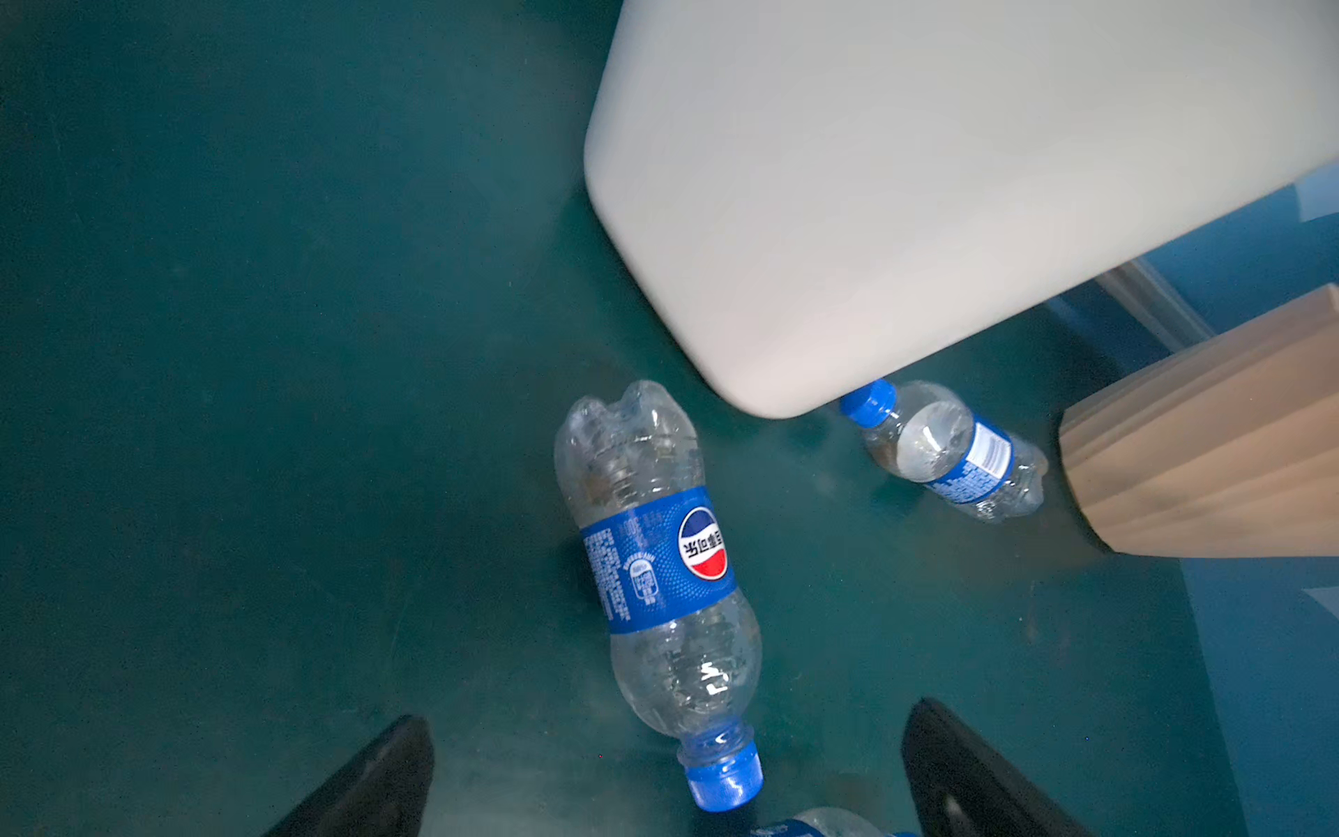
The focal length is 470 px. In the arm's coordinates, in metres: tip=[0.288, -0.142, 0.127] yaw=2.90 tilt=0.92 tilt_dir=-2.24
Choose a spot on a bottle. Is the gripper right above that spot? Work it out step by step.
Bottle: pixel (685, 640)
Going straight down, the gripper lands at: (517, 691)
Offset right in the image ≈ 0.046 m
Offset up in the image ≈ 0.018 m
Image right, in the arm's axes = (cos(yaw), sin(yaw)) = (cos(2.90), sin(2.90)) = (-0.971, 0.239)
Image up, in the arm's axes = (-sin(yaw), cos(yaw)) = (-0.239, -0.971)
Move = offset right × image right + offset up × image up = 0.046 × (-0.971, 0.239) + 0.018 × (-0.239, -0.971) = (-0.049, -0.006) m
New position = tip + move = (0.288, -0.142) + (-0.049, -0.006) = (0.239, -0.148) m
Distance to move = √((-0.049)² + (-0.006)²) = 0.049 m
Lined up (within 0.02 m)? 0.049 ≥ 0.02, so no
